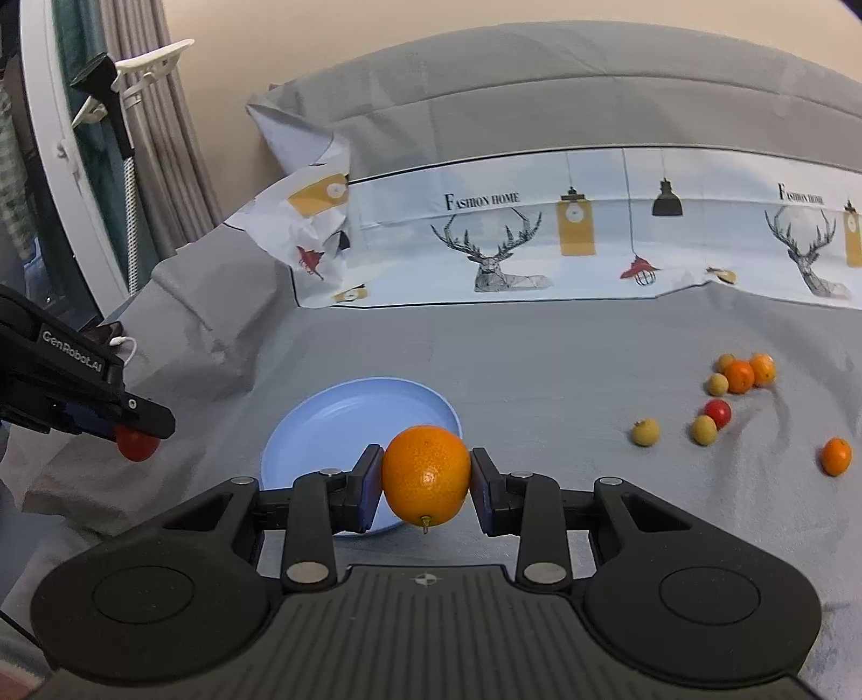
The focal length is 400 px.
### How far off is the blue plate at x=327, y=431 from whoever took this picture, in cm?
approx. 40.8 cm

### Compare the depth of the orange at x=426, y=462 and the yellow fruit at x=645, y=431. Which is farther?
the yellow fruit

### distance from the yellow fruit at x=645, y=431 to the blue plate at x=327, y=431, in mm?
approx. 313 mm

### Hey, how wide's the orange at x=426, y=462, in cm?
approx. 2.9 cm

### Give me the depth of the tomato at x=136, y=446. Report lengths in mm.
approx. 182 mm

